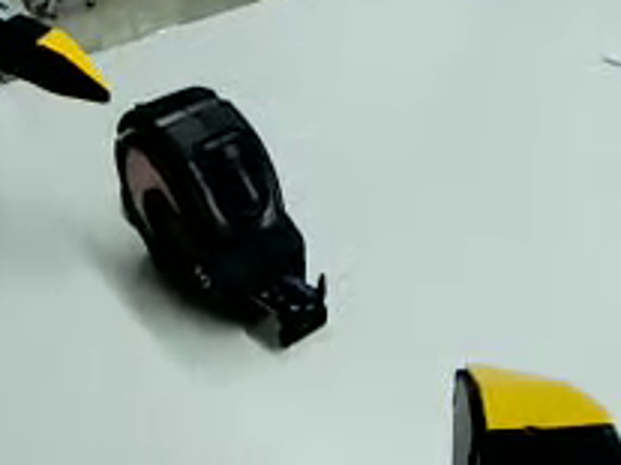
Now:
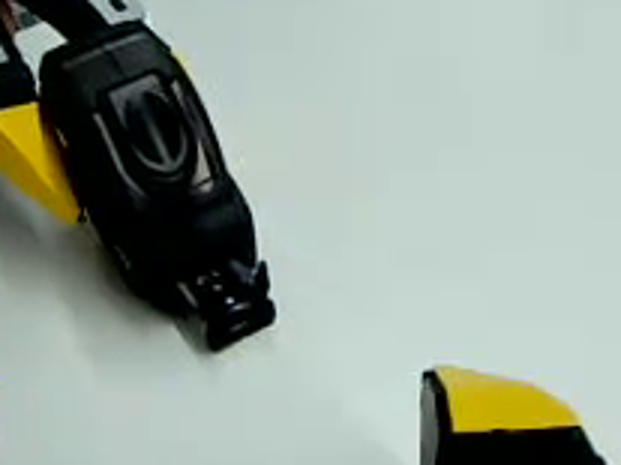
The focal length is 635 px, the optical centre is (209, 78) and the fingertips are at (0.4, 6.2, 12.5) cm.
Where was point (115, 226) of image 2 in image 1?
[200, 249]
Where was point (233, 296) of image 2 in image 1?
[296, 304]
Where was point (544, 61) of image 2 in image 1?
[503, 122]
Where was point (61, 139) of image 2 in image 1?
[159, 181]
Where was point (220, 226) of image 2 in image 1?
[281, 249]
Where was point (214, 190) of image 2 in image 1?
[275, 221]
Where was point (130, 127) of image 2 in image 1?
[219, 172]
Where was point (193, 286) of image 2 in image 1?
[261, 298]
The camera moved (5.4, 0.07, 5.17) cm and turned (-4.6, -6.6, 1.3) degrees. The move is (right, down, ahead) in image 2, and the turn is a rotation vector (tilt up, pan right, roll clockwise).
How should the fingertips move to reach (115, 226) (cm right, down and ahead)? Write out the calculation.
In image 1: (200, 249)
Lens distortion: small
With the camera's turn undone = (200, 249) rotated by (4.6, 6.6, -1.3) degrees = (276, 195)
Disparity in x = 276 - 115 = 161 px
Pixels from centre = 276 - 209 = 67 px
Depth = (focal length * move right - pixels from centre * move ahead) / disparity = (635 * 5.4 - 67 * 5.17) / 161 = (3429 - 346.39) / 161 = 3082.61 / 161 = 19.1 cm
Right of the camera ~ -2.9 cm
Down from the camera ~ 4.6 cm
Offset = (right, down, depth) - fingertips = (-2.9, 4.6, 19.1) - (0.4, 6.2, 12.5) = (-3.3, -1.6, 6.6) cm
Between the fingers? no
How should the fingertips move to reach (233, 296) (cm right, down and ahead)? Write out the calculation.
In image 1: (296, 304)
Lens distortion: significant, but it mostly cancels in the depth
With the camera's turn undone = (296, 304) rotated by (4.6, 6.6, -1.3) degrees = (373, 250)
Disparity in x = 373 - 233 = 140 px
Pixels from centre = 373 - 209 = 164 px
Depth = (focal length * move right - pixels from centre * move ahead) / disparity = (635 * 5.4 - 164 * 5.17) / 140 = (3429 - 847.88) / 140 = 2581.12 / 140 = 18.4 cm
Right of the camera ~ 0.7 cm
Down from the camera ~ 6.6 cm
Offset = (right, down, depth) - fingertips = (0.7, 6.6, 18.4) - (0.4, 6.2, 12.5) = (0.3, 0.4, 5.9) cm
Between the fingers? no
